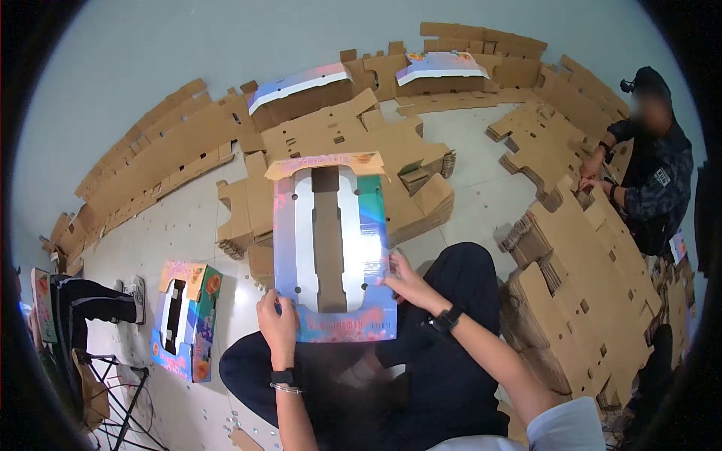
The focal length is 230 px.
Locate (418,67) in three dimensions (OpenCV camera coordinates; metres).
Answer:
(0.270, -0.727, 0.898)

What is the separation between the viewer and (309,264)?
1.494ft

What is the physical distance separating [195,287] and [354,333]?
53.5 centimetres

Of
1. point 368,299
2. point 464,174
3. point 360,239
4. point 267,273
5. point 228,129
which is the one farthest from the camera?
point 228,129

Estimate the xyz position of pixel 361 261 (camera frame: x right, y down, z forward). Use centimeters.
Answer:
(-0.2, 8.2, 46.1)

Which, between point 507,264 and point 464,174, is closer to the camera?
point 507,264

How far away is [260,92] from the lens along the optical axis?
2.719ft

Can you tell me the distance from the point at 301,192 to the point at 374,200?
160mm

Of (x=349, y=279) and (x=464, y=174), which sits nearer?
(x=349, y=279)

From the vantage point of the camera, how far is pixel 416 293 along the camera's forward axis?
1.234ft

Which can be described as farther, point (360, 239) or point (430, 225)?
point (430, 225)

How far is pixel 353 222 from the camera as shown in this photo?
1.581 ft

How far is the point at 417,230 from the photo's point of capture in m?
0.66

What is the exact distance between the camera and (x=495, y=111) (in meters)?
1.03

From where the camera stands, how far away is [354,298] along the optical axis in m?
0.44

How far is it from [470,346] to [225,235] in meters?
0.72

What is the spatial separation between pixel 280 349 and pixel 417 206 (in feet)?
1.62

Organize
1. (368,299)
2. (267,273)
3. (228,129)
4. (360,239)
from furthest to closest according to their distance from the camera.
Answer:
(228,129) > (267,273) > (360,239) > (368,299)

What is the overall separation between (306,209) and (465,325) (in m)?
0.38

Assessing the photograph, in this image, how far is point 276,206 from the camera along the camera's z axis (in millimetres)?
486

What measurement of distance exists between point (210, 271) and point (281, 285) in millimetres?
361

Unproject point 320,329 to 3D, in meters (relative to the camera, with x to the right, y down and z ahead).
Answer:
(-0.084, 0.219, 0.420)

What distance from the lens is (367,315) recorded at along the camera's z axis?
1.385ft
